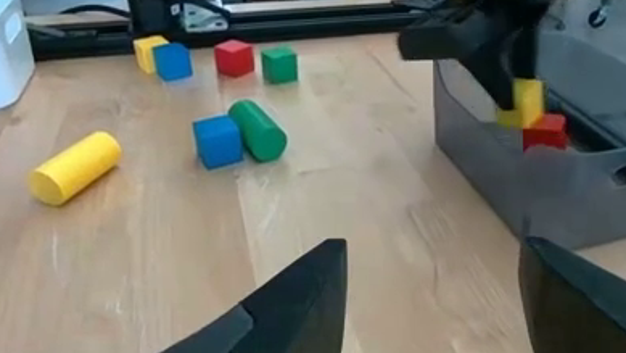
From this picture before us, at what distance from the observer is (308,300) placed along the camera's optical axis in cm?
7.7

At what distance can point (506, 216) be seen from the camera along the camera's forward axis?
0.349 m

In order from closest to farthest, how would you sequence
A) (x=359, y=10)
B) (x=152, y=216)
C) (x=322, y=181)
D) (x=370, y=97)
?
(x=152, y=216), (x=322, y=181), (x=370, y=97), (x=359, y=10)

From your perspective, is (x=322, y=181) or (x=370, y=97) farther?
(x=370, y=97)

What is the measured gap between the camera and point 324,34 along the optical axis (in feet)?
2.287

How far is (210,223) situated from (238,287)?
6.8 centimetres

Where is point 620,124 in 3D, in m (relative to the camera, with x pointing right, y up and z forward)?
(0.256, 0.043, 0.403)

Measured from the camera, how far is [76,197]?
0.405 meters

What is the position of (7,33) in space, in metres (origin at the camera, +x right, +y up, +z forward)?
(-0.286, 0.136, 0.529)

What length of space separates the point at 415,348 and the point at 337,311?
199mm

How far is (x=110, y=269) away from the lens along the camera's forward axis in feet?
1.111

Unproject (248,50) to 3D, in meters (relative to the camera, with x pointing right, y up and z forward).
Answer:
(-0.069, 0.139, 0.587)

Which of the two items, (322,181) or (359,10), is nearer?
(322,181)

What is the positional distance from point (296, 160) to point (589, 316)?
37.2 centimetres

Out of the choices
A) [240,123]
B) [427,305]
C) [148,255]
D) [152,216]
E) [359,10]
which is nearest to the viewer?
[427,305]

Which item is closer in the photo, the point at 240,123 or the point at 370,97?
the point at 240,123

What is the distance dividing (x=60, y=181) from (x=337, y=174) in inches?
7.71

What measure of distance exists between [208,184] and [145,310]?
0.125m

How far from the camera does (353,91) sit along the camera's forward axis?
1.815 feet

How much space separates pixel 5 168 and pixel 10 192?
0.039m

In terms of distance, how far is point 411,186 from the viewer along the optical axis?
40.1cm

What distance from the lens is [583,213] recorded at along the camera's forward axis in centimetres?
30.6

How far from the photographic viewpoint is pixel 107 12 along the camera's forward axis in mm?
734
